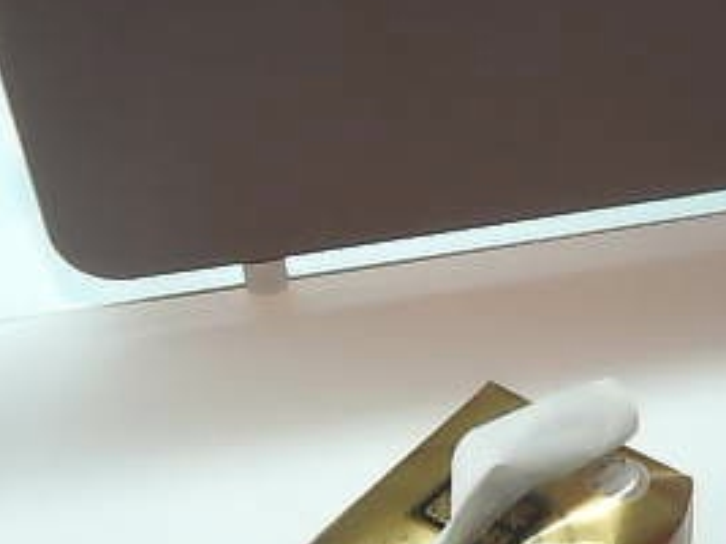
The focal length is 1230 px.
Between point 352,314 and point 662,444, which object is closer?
point 662,444

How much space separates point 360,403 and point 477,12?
0.197 m

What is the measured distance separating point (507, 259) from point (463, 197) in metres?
0.050

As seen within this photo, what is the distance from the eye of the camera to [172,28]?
578mm

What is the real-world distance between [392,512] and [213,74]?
0.249 meters

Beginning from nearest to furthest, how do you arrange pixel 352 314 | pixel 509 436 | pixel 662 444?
pixel 509 436
pixel 662 444
pixel 352 314

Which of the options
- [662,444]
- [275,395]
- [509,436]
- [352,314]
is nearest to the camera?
[509,436]

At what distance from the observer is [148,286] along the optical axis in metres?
0.690

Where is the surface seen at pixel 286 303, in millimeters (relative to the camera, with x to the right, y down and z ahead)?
(-40, 17, 667)

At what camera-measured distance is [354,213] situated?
64.9 centimetres

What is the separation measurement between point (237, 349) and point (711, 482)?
9.74 inches

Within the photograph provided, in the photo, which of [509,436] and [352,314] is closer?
[509,436]

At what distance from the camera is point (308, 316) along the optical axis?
25.72 inches

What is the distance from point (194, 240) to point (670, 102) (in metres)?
0.258

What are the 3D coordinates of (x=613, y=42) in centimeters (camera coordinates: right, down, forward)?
(12.6, -11.6, 61.1)

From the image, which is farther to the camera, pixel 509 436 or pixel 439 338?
pixel 439 338

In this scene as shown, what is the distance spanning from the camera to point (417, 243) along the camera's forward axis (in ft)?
2.300

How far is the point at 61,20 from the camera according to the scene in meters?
0.569

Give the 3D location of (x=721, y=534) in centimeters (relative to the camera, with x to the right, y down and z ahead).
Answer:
(14.9, 10.9, 50.0)

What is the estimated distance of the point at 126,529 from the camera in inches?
21.30

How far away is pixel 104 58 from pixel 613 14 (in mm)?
243

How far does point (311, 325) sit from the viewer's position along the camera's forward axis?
0.649m

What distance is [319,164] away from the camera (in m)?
0.630
